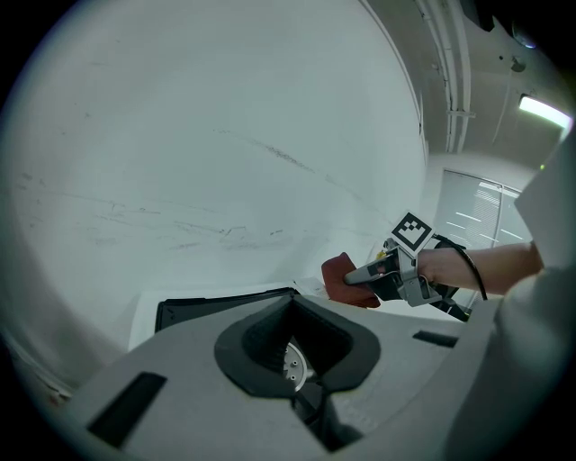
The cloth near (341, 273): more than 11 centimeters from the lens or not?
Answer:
Yep.
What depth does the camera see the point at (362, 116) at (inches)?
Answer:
11.5 inches, roughly.
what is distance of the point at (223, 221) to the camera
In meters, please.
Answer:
0.190 meters from the camera.
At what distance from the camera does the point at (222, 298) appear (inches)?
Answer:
It's about 6.8 inches away.
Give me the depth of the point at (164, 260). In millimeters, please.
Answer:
152 millimeters, roughly.
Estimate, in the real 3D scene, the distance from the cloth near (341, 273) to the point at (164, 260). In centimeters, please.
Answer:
Somewhere around 31.9 centimeters.
